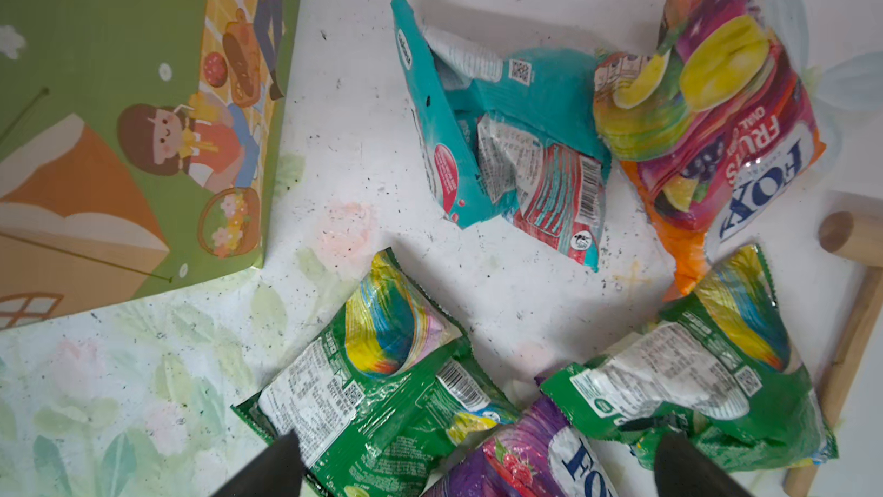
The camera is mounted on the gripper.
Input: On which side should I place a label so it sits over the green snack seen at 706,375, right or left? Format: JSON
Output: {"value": "right"}
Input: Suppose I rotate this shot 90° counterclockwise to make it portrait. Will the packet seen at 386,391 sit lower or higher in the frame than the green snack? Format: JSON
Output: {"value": "lower"}
